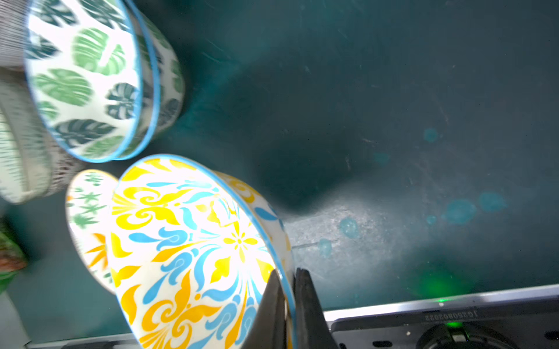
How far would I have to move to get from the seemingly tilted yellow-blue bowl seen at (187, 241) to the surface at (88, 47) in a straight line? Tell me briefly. roughly 0.180m
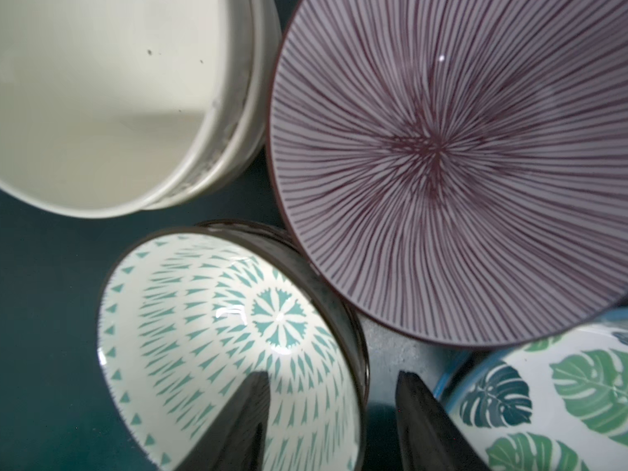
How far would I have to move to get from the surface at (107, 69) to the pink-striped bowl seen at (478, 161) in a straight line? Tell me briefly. roughly 0.162m
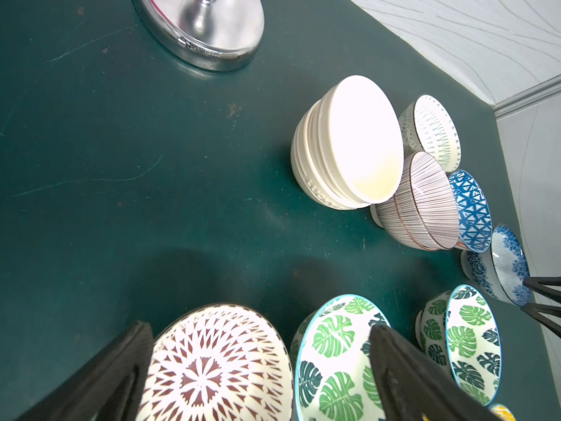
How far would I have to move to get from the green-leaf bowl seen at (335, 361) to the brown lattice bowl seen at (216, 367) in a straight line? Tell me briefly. roughly 0.128m
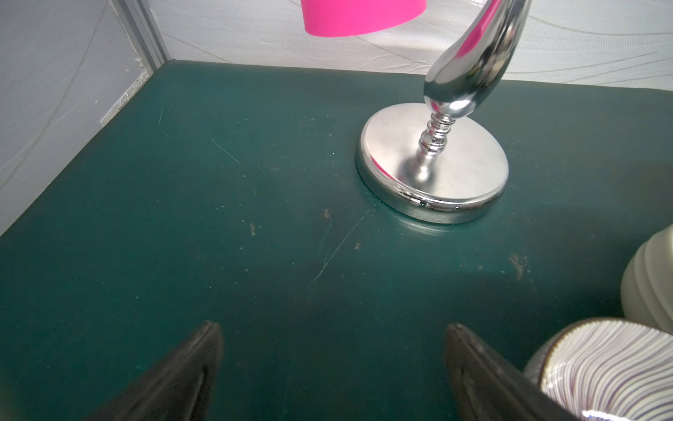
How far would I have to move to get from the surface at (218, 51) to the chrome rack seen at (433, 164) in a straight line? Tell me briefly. roughly 0.349m
